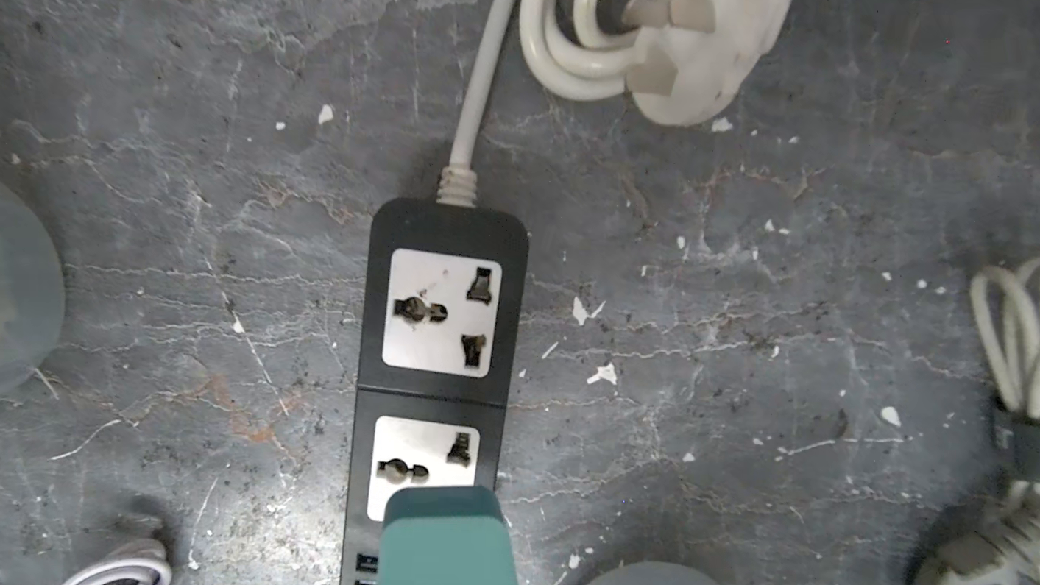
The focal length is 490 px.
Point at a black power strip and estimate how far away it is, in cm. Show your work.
Location: (443, 299)
Edge pixels: (354, 418), (502, 435)
Apparent size = √((502 − 354)² + (435 − 418)²) = 149 px
True size ≈ 4.7 cm
Depth = focal length × true size / apparent size = 490 × 4.7 / 149 = 15.5 cm
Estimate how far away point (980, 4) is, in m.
0.164
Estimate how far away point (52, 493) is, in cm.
19.5
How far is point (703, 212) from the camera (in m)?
0.176
